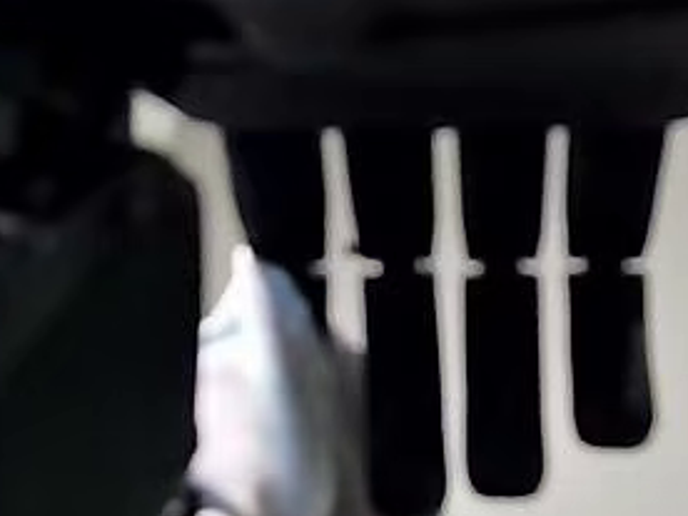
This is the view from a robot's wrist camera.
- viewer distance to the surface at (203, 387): 106 millimeters
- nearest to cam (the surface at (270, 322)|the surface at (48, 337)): the surface at (48, 337)
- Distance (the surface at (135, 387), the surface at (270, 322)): 38 millimeters
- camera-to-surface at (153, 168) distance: 69 millimeters
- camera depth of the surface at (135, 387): 75 millimeters
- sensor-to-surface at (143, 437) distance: 78 millimeters
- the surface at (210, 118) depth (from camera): 83 millimeters
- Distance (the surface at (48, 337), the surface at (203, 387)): 42 millimeters
